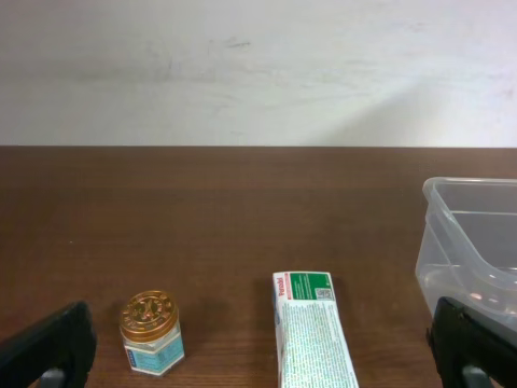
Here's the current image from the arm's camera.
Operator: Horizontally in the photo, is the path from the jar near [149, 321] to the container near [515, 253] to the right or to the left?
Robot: right
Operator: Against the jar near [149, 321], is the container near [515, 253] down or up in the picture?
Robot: up
